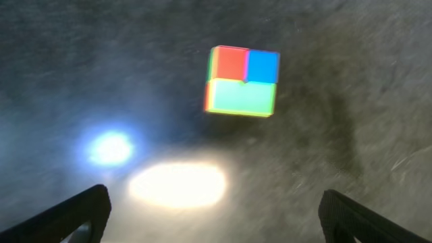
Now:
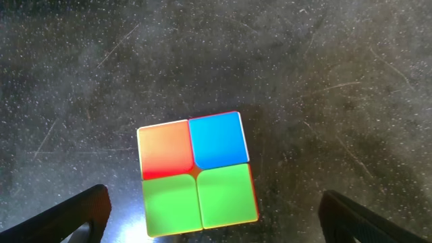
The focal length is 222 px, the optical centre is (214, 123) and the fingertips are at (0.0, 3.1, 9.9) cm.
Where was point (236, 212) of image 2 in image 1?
[259, 107]
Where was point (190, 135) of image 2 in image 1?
[247, 59]
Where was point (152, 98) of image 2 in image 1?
[208, 26]
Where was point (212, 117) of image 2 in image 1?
[262, 52]
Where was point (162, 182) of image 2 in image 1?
[225, 81]
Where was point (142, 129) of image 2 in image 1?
[219, 46]
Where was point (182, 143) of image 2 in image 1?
[241, 62]
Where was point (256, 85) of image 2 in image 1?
[282, 39]
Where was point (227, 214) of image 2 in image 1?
[254, 107]
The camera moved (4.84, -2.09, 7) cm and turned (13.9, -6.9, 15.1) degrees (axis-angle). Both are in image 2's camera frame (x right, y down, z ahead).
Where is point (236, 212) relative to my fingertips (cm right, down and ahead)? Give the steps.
Same point in image 1: (259, 107)
Lens distortion: small
With the camera's turn undone = (259, 107) rotated by (-13.9, 6.9, -15.1) degrees = (289, 146)
Disparity in y = 146 - 212 = -66 px
Pixels from centre = 146 - 123 = 23 px
Depth = (focal length * move down - pixels from centre * move ahead) / disparity = (222 * (-2.09) - 23 * 7) / (-66) = (-463.98 - 161) / (-66) = -624.98 / (-66) = 9.5 cm
Right of the camera = (x - centre x) * depth / focal length = (236 - 214) * 9.5 / 222 = 0.9 cm
Down from the camera = (y - centre y) * depth / focal length = (212 - 123) * 9.5 / 222 = 3.8 cm
Offset = (right, down, depth) - fingertips = (0.9, 3.8, 9.5) - (0.0, 3.1, 9.9) = (0.9, 0.7, -0.4) cm
Between the fingers? yes
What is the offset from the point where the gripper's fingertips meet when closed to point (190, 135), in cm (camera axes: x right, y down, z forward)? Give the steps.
Same point in image 1: (247, 59)
Lens distortion: small
With the camera's turn undone = (247, 59) rotated by (-13.9, 6.9, -15.1) degrees = (262, 104)
Disparity in x = 262 - 190 = 72 px
Pixels from centre = 262 - 214 = 48 px
Depth = (focal length * move right - pixels from centre * move ahead) / disparity = (222 * 4.84 - 48 * 7) / 72 = (1074.48 - 336) / 72 = 738.48 / 72 = 10.3 cm
Right of the camera = (x - centre x) * depth / focal length = (190 - 214) * 10.3 / 222 = -1.1 cm
Down from the camera = (y - centre y) * depth / focal length = (135 - 123) * 10.3 / 222 = 0.6 cm
Offset = (right, down, depth) - fingertips = (-1.1, 0.6, 10.3) - (0.0, 3.1, 9.9) = (-1.1, -2.5, 0.4) cm
Between the fingers? no
